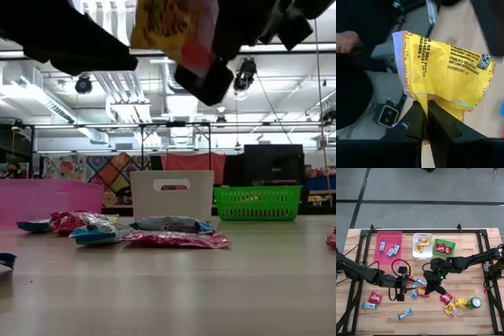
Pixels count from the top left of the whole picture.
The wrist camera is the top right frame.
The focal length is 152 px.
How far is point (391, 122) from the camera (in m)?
0.349
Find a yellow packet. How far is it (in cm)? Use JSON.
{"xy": [445, 70], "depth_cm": 9.9}
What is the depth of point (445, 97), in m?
0.103
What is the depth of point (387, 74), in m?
0.871
